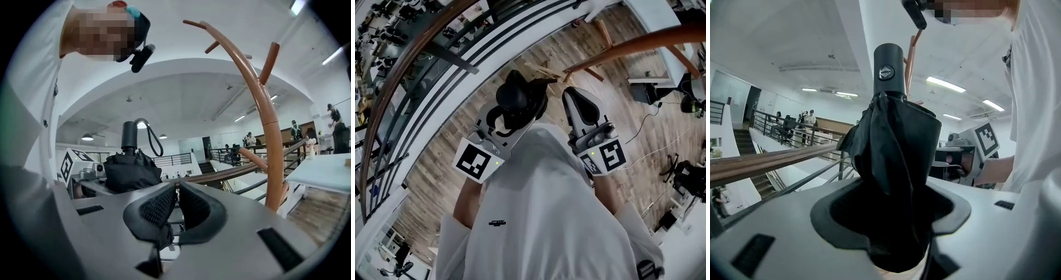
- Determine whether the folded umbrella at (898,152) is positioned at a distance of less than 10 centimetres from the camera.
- yes
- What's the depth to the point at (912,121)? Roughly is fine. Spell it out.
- eight centimetres
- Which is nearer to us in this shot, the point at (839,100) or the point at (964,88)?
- the point at (964,88)
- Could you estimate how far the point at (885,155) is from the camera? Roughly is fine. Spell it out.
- eight centimetres
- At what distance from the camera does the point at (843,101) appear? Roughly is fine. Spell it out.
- six hundred forty-one centimetres
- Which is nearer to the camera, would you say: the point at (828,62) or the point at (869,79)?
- the point at (869,79)
